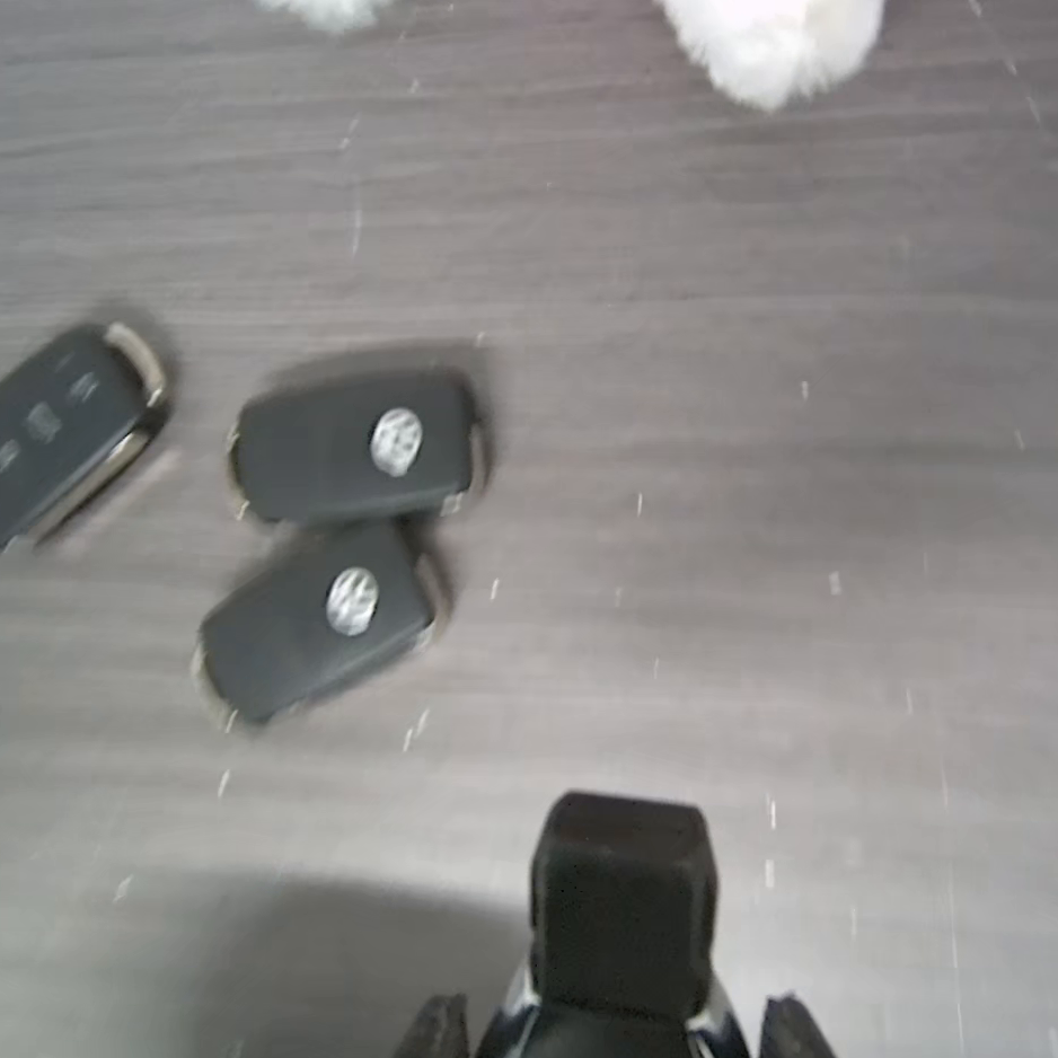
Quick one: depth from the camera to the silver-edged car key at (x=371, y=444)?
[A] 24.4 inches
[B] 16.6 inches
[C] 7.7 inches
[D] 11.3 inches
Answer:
[C]
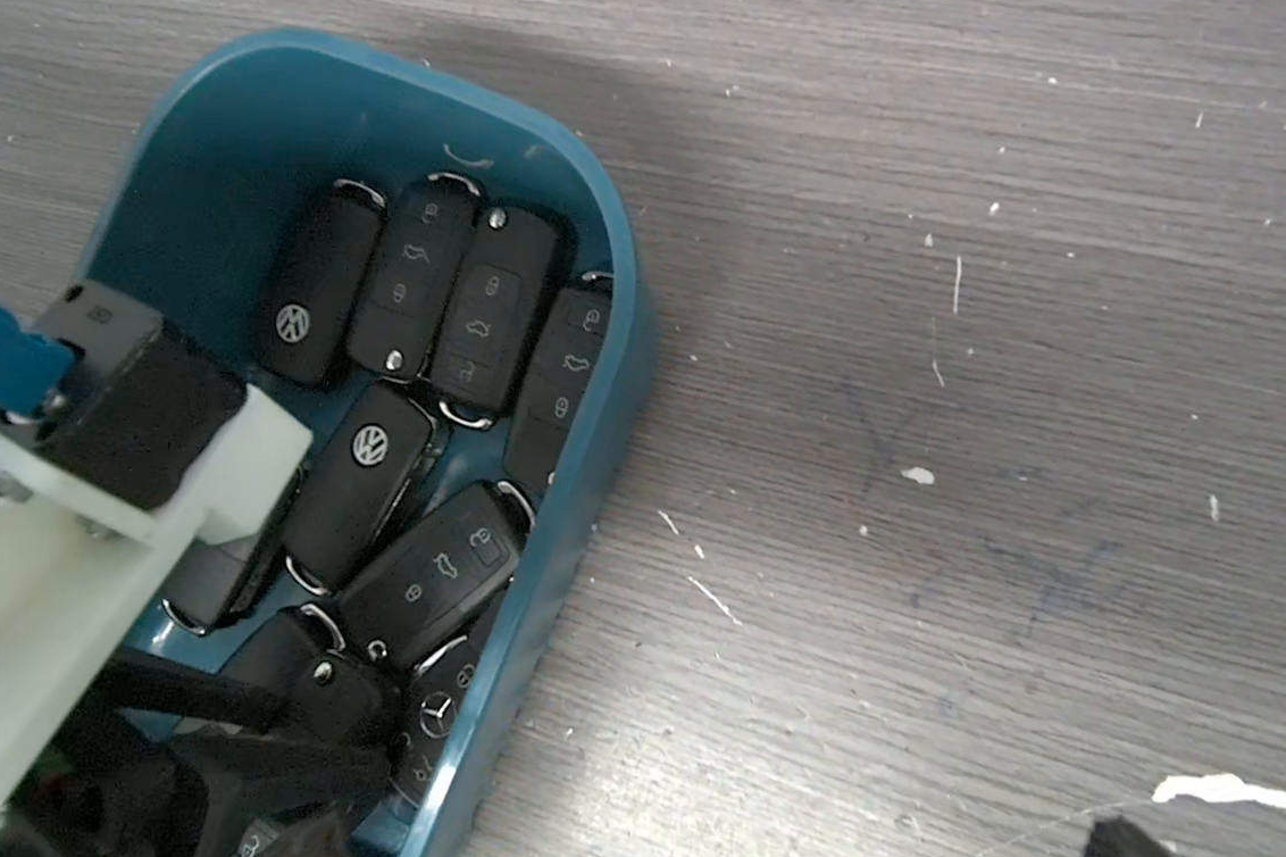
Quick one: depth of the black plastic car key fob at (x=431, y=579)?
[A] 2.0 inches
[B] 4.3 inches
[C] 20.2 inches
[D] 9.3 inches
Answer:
[D]
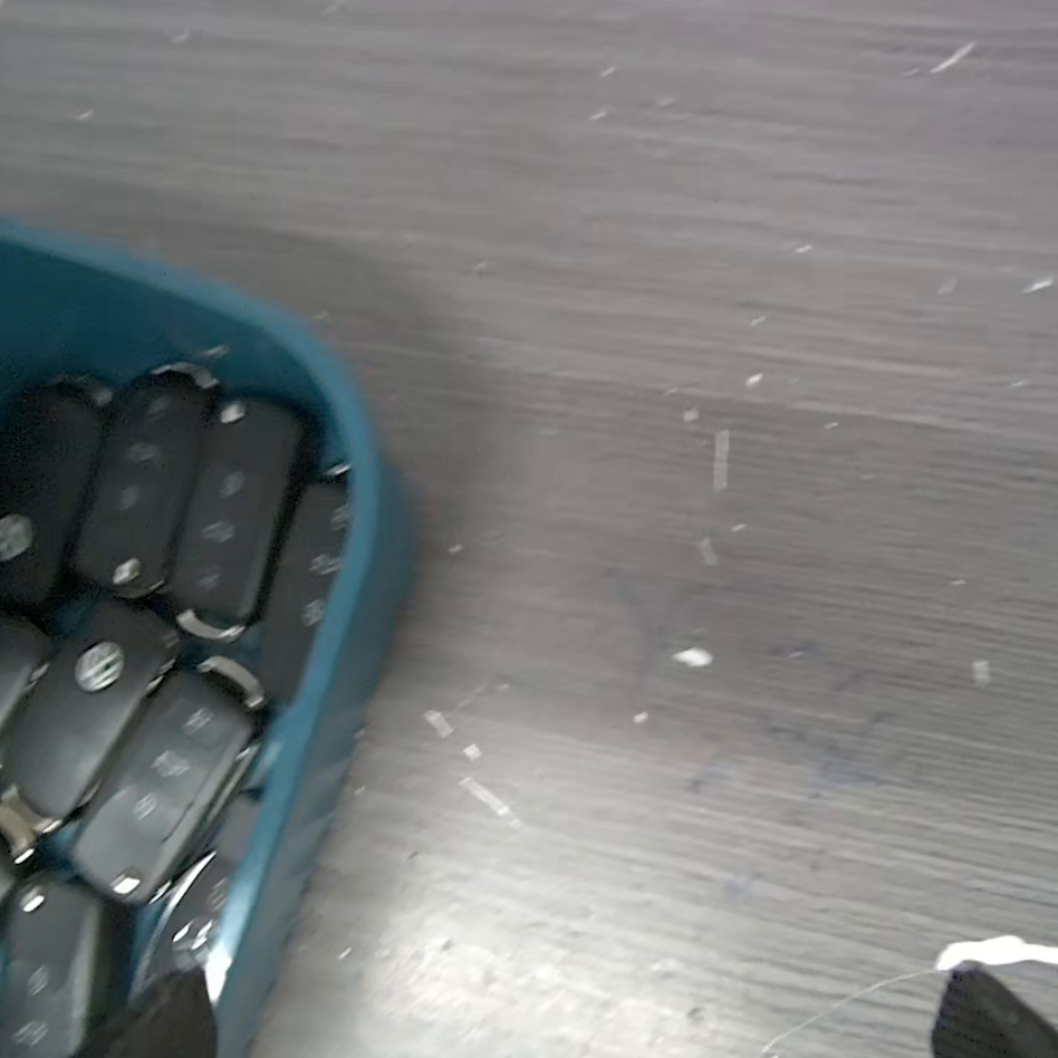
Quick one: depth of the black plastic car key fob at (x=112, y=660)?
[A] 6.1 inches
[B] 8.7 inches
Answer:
[B]
